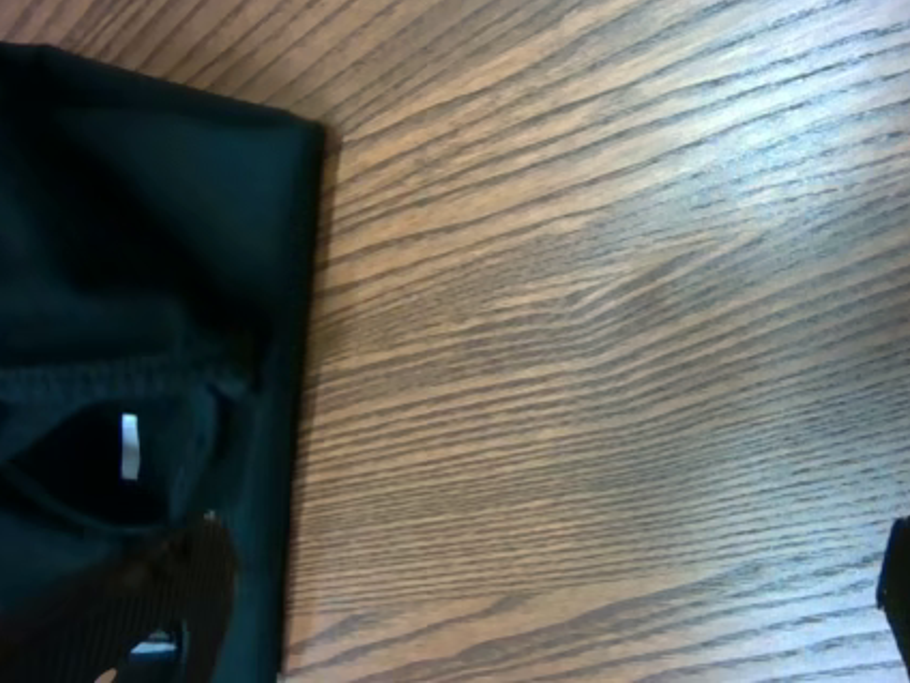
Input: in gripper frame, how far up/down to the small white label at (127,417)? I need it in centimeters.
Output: 8.3 cm down
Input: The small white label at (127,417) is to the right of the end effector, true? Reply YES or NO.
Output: NO
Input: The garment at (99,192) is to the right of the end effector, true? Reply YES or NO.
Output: NO
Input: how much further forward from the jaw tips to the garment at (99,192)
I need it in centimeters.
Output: Approx. 14.8 cm
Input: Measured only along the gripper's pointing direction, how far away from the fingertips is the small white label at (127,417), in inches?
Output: Approx. 5.9 in
